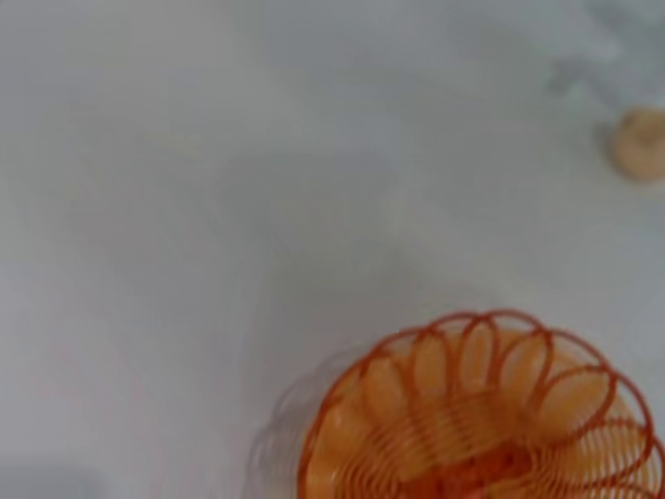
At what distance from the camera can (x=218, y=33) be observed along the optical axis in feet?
1.399

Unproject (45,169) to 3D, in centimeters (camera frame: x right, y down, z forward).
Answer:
(-14.8, -4.4, 33.8)

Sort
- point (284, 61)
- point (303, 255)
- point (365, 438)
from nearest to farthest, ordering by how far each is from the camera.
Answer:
point (365, 438) → point (303, 255) → point (284, 61)

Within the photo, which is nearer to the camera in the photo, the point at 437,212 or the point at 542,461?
the point at 542,461

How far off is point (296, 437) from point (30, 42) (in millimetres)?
276

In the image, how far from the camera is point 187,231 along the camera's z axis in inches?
13.52

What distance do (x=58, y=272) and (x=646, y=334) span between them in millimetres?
343

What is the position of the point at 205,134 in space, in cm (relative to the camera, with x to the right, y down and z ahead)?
(-7.2, -7.1, 38.0)

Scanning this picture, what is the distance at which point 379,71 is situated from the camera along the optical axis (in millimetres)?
454

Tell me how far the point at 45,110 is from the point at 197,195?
96 mm

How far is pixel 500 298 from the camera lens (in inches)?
14.88

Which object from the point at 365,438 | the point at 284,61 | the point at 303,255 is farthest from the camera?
the point at 284,61

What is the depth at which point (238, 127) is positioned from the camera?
1.282ft

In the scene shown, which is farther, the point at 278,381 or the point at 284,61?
the point at 284,61

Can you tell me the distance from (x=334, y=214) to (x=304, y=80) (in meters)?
0.108

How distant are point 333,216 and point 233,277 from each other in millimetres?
75

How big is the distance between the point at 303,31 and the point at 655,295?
0.297 metres

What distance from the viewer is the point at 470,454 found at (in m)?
0.300

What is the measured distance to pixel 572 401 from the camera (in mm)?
327

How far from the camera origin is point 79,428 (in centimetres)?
27.8

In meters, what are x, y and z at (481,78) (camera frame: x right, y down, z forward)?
(0.118, -0.132, 0.482)

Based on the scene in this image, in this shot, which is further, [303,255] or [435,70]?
[435,70]

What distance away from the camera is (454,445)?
0.984ft
